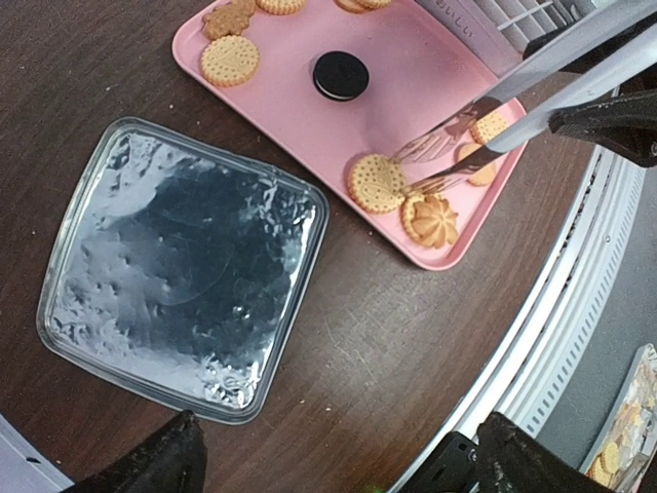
Q1. If this photo were printed across a two-page spread, which page would the crinkled silver tray at pixel (188, 241) be on, right or left?
A1. left

Q2. To slide the crinkled silver tray at pixel (188, 241) away from the centre of the photo, which side of it should you push on, right or left?
A2. right

